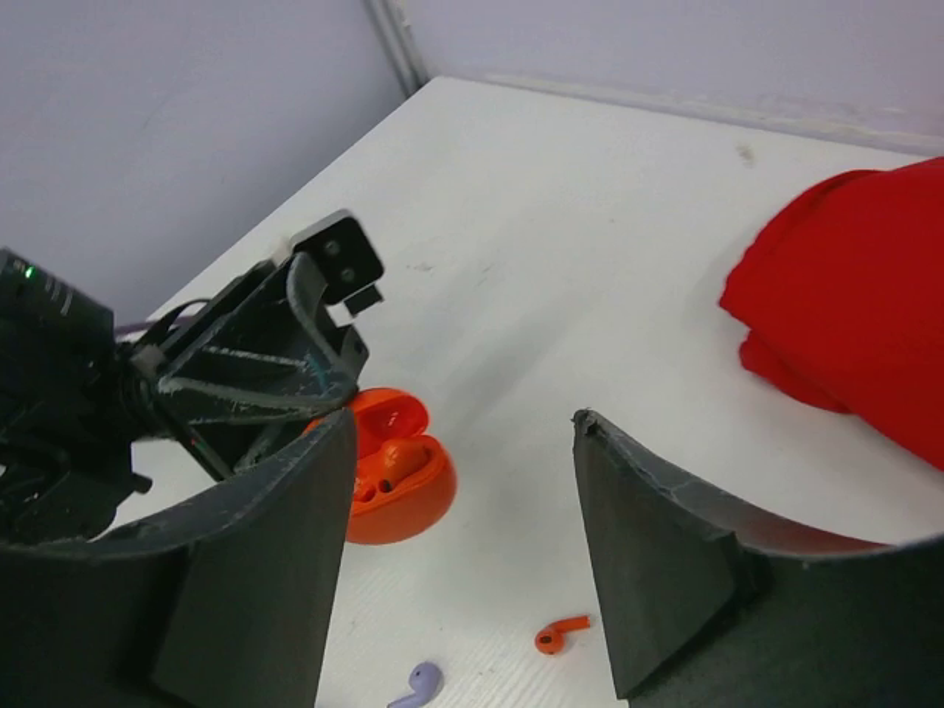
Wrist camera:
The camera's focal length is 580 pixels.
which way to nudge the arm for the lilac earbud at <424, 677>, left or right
Looks like left.

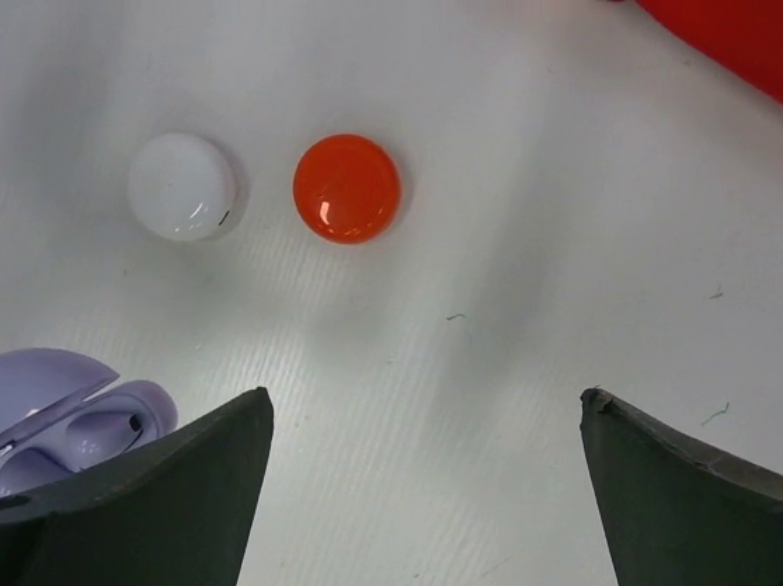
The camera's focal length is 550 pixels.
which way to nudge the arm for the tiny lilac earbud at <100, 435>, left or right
Looks like left.

